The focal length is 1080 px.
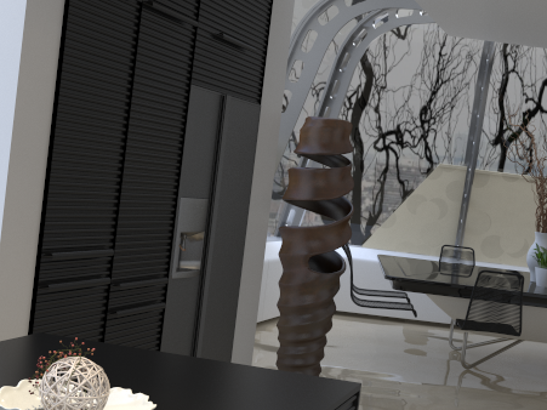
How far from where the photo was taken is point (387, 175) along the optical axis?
11.7 m

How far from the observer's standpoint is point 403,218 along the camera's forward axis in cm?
1176

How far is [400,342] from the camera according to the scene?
9934 millimetres

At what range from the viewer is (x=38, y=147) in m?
4.07

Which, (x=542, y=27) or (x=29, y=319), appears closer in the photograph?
(x=29, y=319)

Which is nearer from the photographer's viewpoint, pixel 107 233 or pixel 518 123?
pixel 107 233

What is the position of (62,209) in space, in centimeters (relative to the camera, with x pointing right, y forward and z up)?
(-81, 428, -2)

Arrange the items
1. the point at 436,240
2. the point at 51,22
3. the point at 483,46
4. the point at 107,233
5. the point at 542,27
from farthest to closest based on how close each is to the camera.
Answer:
the point at 436,240 > the point at 483,46 > the point at 542,27 > the point at 107,233 > the point at 51,22

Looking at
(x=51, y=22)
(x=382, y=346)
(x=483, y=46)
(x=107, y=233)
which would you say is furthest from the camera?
(x=483, y=46)

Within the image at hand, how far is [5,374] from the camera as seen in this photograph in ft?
8.87

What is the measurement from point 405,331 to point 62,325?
6744mm

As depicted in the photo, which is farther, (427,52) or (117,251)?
(427,52)

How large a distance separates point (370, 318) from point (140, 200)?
22.7 feet

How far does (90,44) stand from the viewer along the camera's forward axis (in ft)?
14.2

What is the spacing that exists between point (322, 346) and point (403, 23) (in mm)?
4447

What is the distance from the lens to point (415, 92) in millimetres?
11385

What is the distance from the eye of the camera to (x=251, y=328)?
6624mm

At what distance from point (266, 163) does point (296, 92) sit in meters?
3.49

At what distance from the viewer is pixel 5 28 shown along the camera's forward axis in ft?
12.8

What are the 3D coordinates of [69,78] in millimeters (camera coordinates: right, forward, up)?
(-768, 4209, 481)

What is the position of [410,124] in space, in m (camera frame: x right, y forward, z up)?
(1.47, 11.49, 0.87)

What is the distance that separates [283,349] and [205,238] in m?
1.71

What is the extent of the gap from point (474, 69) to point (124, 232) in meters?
7.15
